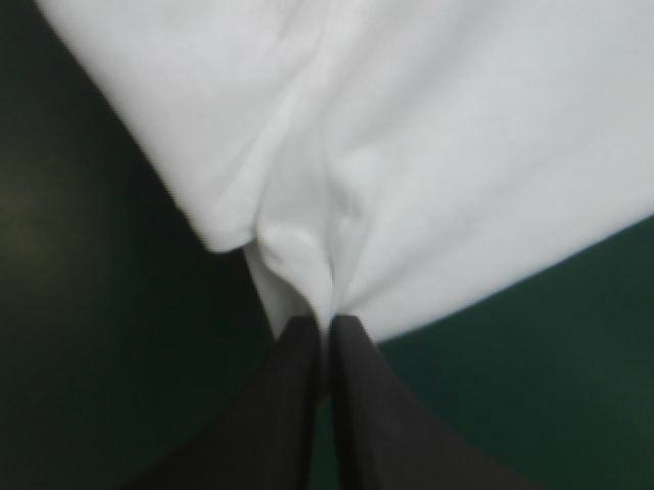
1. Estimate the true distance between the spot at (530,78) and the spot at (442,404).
11 cm
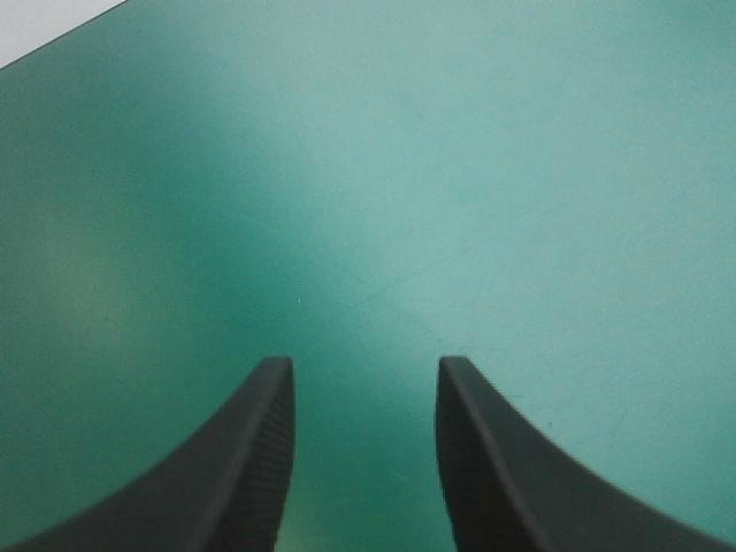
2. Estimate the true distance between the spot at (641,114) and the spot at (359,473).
31 cm
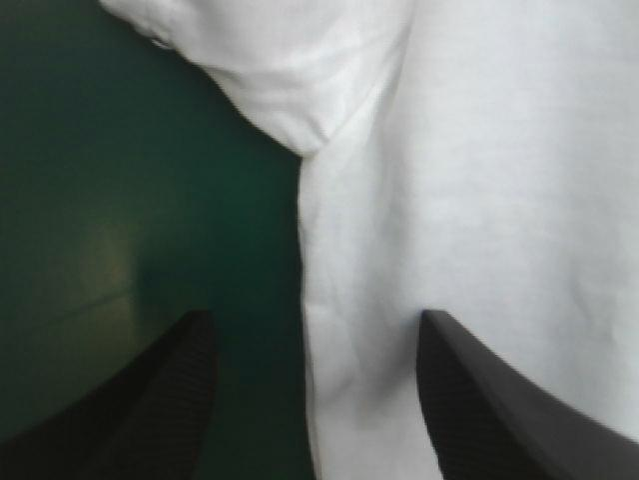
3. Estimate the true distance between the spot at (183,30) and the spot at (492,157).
8 cm
